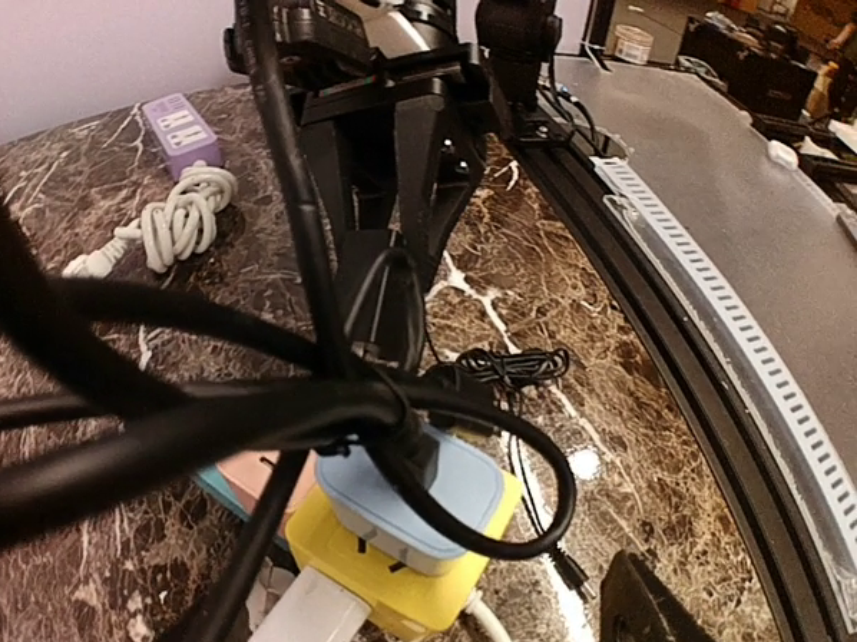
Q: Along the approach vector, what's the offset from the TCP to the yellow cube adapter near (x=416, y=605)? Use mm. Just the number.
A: 27
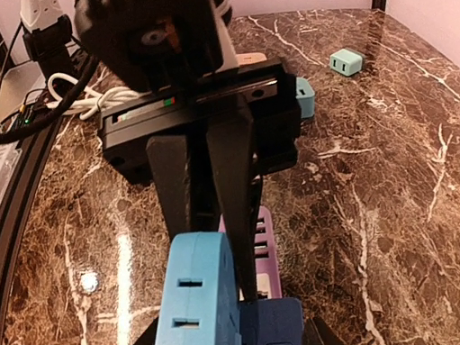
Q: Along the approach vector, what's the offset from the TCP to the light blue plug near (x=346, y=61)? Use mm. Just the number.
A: 393
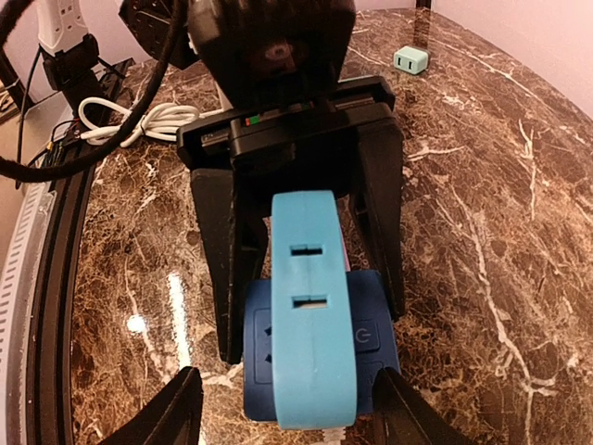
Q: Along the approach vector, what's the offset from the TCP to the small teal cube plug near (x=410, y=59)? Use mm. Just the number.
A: 376
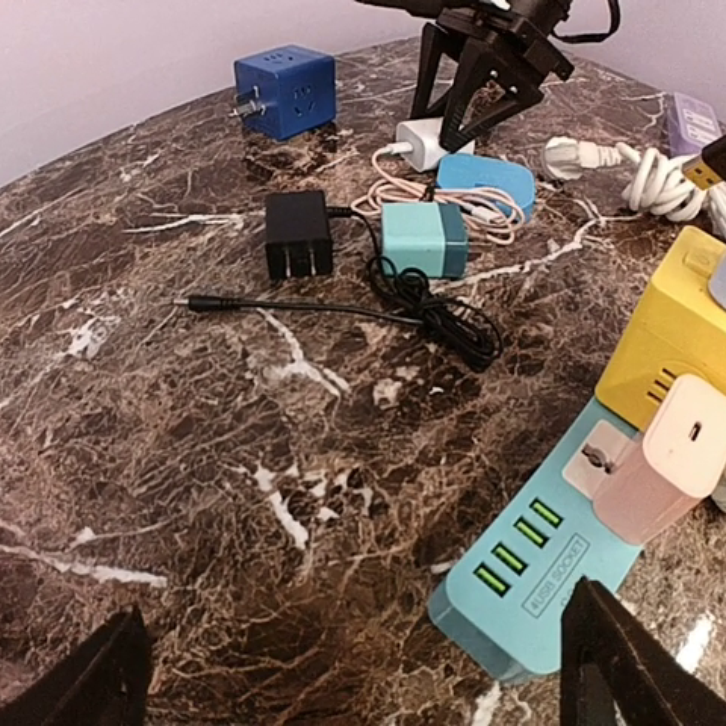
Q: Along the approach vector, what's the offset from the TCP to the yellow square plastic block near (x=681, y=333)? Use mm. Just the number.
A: 70
